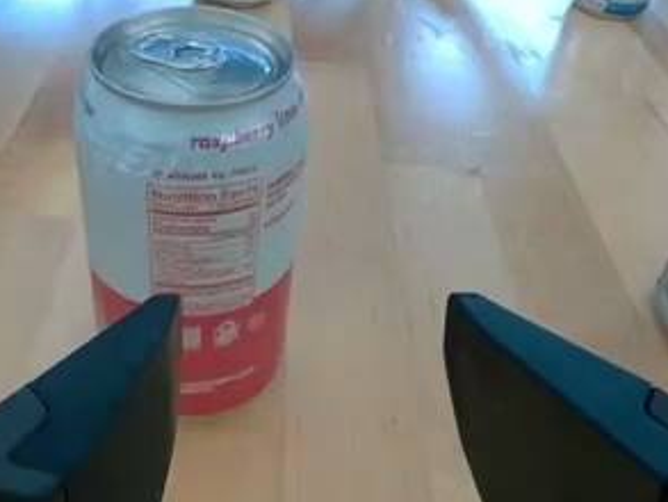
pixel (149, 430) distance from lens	8.3 centimetres
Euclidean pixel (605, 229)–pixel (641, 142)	8.8 centimetres
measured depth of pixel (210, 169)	17.1 centimetres
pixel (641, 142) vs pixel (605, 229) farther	Pixel (641, 142)
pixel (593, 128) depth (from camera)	41.9 centimetres
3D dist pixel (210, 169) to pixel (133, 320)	8.3 centimetres
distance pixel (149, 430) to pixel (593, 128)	38.3 centimetres
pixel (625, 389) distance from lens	8.0 centimetres
